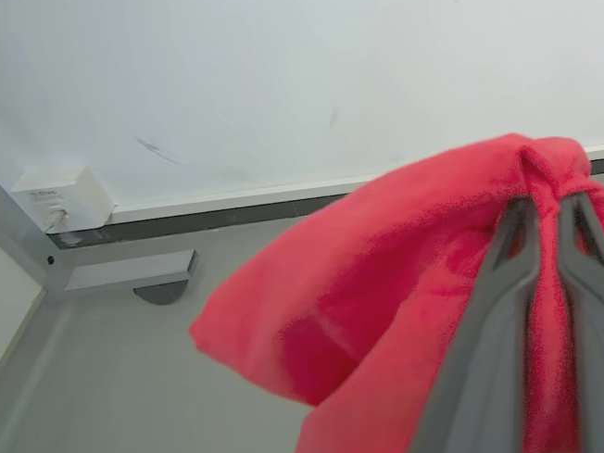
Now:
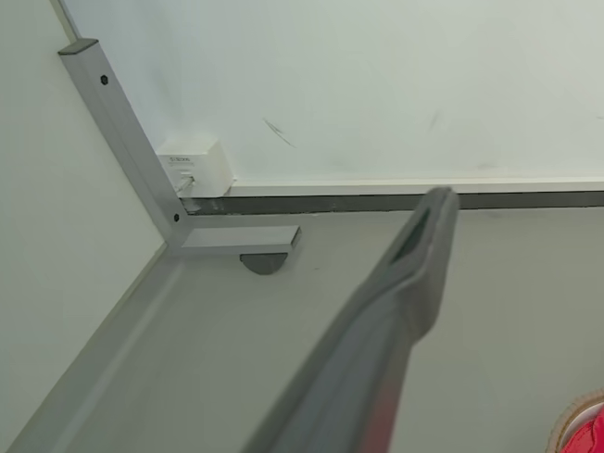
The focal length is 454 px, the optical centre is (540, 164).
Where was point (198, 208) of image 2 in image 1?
[80, 240]
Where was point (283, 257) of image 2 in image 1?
[183, 284]
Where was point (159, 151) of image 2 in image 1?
[15, 188]
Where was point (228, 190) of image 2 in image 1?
[109, 217]
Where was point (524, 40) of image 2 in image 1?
[417, 26]
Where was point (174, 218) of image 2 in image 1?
[48, 260]
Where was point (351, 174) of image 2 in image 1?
[248, 184]
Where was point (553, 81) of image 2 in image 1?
[454, 67]
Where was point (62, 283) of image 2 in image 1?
out of view
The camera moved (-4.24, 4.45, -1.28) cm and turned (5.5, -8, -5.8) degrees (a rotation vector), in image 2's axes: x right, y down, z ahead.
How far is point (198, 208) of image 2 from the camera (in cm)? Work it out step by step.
In image 1: (80, 240)
Lens distortion: too large to triangulate
Depth ≈ 79.8 cm
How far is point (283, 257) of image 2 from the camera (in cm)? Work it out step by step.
In image 1: (183, 284)
Lens distortion: too large to triangulate
Depth ≈ 72.7 cm
